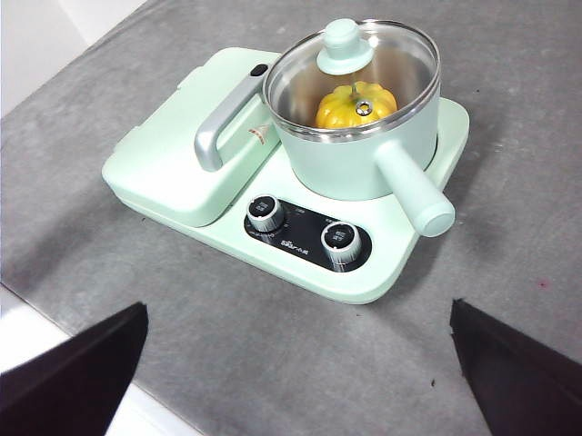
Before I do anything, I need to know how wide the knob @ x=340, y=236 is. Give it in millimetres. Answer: 32
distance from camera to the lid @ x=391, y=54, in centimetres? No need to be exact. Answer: 39
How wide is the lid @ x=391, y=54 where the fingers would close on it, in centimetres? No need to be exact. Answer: 10
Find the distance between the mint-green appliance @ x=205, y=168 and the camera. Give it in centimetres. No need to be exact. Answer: 42
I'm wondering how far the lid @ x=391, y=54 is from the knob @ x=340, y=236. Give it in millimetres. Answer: 180
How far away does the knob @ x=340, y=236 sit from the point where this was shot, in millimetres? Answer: 354
